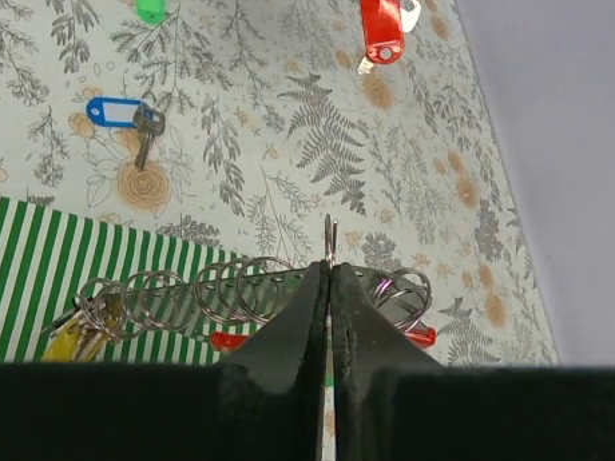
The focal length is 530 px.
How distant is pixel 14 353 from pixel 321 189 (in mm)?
283

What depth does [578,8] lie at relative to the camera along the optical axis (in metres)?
0.667

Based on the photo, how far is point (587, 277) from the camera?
666mm

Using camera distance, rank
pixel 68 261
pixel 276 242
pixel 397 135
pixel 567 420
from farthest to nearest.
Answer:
pixel 397 135
pixel 276 242
pixel 68 261
pixel 567 420

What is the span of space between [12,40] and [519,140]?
63.5cm

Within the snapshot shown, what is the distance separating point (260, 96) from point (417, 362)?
432 millimetres

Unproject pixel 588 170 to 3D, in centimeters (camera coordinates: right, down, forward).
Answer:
(36.9, -7.9, 66.1)

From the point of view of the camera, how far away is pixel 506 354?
0.597 meters

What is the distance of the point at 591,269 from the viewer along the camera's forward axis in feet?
2.168

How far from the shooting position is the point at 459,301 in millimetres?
574

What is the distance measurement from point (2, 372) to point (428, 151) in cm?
61.7

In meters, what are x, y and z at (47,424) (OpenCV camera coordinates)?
(-0.016, 0.012, 0.034)

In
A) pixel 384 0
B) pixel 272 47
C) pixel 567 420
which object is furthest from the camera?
pixel 272 47

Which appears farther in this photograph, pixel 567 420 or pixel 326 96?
pixel 326 96

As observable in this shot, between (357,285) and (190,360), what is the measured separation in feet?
0.876

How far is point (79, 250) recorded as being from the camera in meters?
0.337

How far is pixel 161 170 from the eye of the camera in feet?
1.307

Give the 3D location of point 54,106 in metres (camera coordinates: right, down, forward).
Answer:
(-0.173, -0.085, 0.362)

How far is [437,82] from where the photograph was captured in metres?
0.683

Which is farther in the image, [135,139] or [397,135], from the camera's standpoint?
[397,135]

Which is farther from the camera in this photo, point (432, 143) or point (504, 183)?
point (504, 183)

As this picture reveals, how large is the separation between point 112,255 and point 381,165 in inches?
12.12

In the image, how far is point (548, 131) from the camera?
70.3 centimetres
